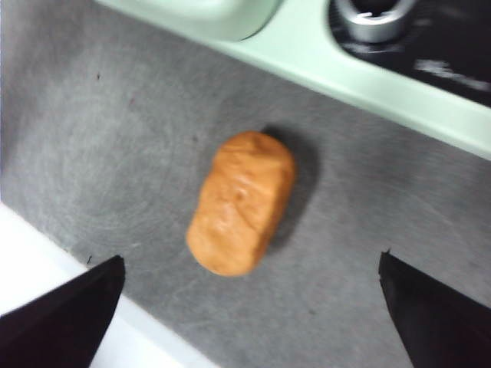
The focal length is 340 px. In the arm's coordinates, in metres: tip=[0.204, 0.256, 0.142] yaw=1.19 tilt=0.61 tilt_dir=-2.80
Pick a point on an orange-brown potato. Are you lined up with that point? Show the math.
Orange-brown potato: at (246, 188)
Going straight down, the gripper lands at: (325, 239)
Error right in the picture ≈ -0.034 m
Error up in the picture ≈ 0.032 m
Picture right, in the arm's axes = (cos(yaw), sin(yaw)) = (cos(1.19), sin(1.19)) = (0.372, 0.928)
Picture up, in the arm's axes = (-sin(yaw), cos(yaw)) = (-0.928, 0.372)
Move = error right * picture right + error up * picture up = -0.034 * (0.372, 0.928) + 0.032 * (-0.928, 0.372) = (-0.042, -0.020) m
New position = tip + move = (0.204, 0.256) + (-0.042, -0.020) = (0.162, 0.236) m
Distance to move = sqrt((-0.042)^2 + (-0.020)^2) = 0.047 m
Lined up (within 0.02 m)? 0.047 >= 0.02, so no
